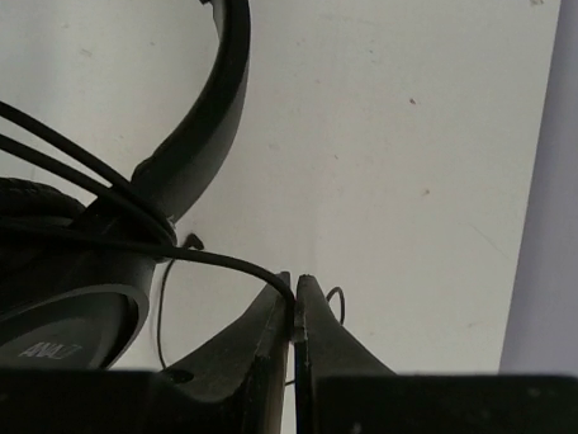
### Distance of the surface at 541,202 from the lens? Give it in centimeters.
58.2 centimeters

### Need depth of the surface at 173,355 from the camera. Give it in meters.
0.389 meters

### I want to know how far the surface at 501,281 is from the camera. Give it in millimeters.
577 millimeters

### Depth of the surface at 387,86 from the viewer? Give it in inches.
18.2 inches

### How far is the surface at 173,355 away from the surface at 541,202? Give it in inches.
18.0 inches

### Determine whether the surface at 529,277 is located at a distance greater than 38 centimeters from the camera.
Yes

